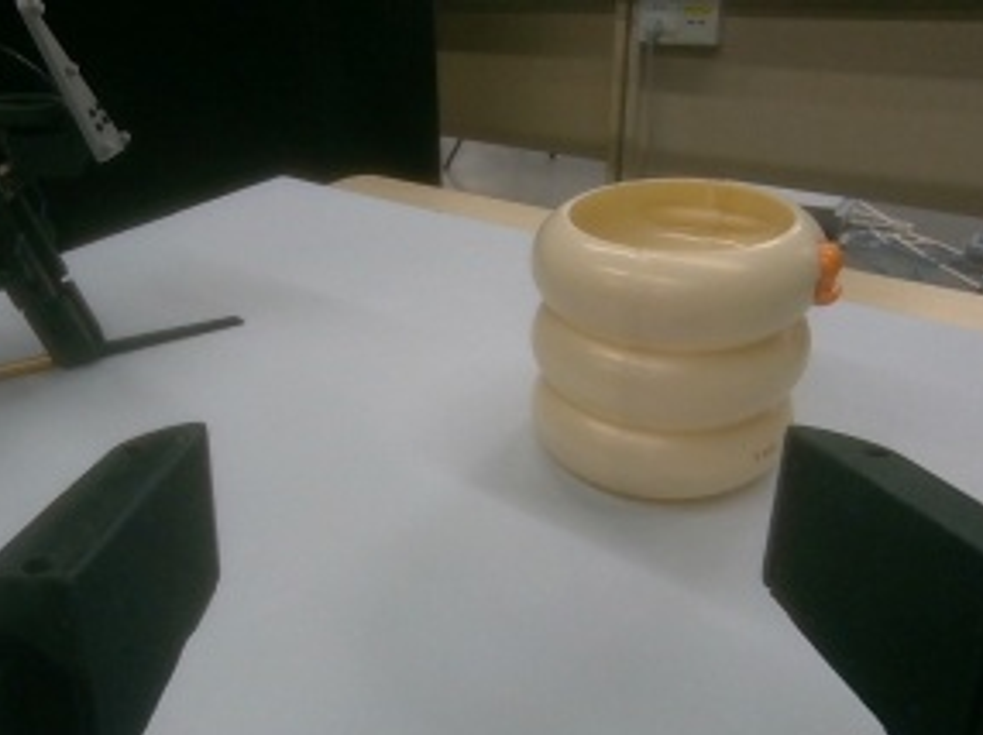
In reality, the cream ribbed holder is 0.10 metres wide.
